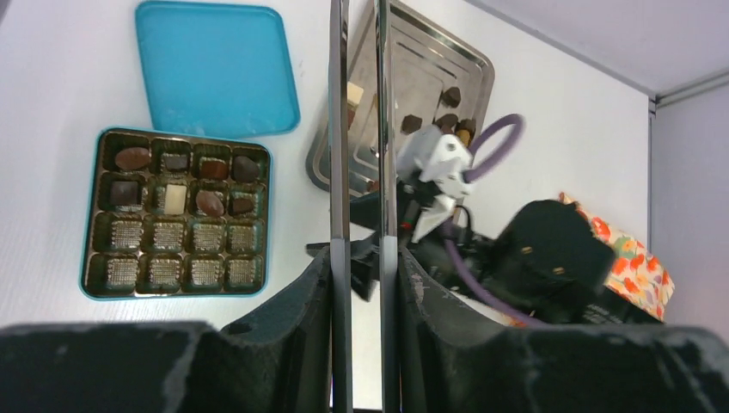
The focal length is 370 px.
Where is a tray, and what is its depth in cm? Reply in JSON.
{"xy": [188, 253], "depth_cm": 42.2}
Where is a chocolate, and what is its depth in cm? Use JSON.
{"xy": [132, 158], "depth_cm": 41.3}
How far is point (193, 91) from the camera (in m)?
0.478
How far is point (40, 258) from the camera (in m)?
0.397
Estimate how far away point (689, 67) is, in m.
0.795
